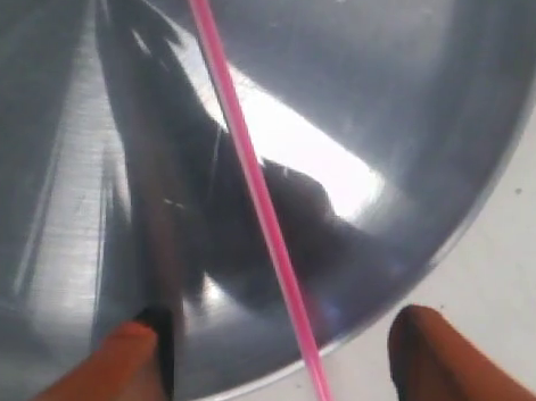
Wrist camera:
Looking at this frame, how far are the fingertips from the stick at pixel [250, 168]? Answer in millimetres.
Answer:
The stick at pixel [250, 168] is 66 mm away.
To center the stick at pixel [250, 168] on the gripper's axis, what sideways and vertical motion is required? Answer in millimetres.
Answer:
It's 12 mm left and 22 mm up in the gripper's frame.
